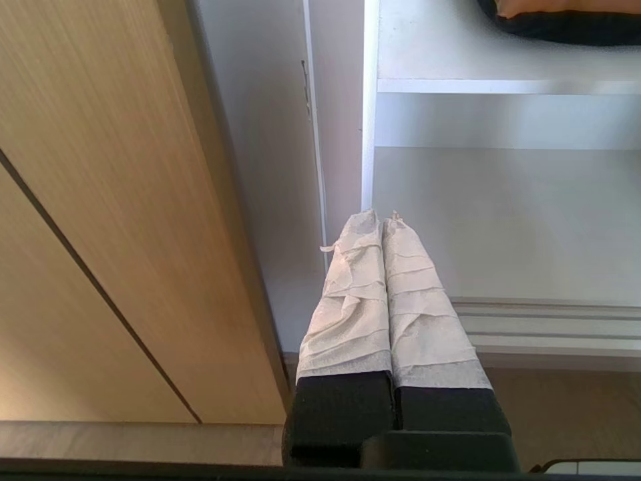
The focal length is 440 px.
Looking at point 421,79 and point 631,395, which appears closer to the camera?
point 421,79

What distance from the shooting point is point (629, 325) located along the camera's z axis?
2.795 ft

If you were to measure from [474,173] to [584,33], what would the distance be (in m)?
0.633

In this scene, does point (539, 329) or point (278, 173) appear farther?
point (539, 329)

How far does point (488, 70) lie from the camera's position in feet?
1.794

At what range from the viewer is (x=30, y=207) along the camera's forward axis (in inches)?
12.74

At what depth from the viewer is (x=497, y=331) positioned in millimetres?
860

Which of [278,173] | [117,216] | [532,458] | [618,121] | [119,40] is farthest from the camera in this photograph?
[618,121]

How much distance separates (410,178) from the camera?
3.712ft

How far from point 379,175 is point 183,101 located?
0.922 meters

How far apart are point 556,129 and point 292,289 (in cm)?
87.9

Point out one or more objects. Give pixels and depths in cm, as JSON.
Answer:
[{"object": "wood-grain cabinet panel", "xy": [74, 220], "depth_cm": 33.2}]

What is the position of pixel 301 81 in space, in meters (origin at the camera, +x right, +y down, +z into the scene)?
(-0.018, -0.150, 0.414)

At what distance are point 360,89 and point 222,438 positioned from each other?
658 millimetres

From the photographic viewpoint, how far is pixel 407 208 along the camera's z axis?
107.5 cm

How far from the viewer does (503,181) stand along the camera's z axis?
1.139m

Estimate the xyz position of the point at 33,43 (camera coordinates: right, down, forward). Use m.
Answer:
(-0.154, -0.106, 0.239)

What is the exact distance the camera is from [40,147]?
0.936 ft
